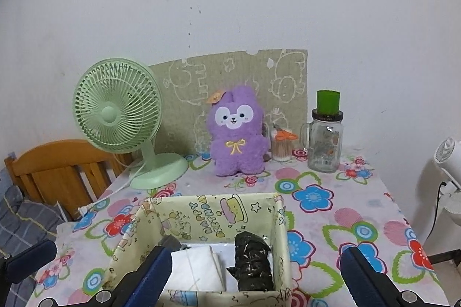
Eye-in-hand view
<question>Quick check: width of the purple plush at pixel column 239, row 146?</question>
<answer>12.1 cm</answer>
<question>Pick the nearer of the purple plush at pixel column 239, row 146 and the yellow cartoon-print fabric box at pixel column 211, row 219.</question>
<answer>The yellow cartoon-print fabric box</answer>
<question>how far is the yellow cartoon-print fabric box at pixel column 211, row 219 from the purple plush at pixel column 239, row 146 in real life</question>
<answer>23.4 cm</answer>
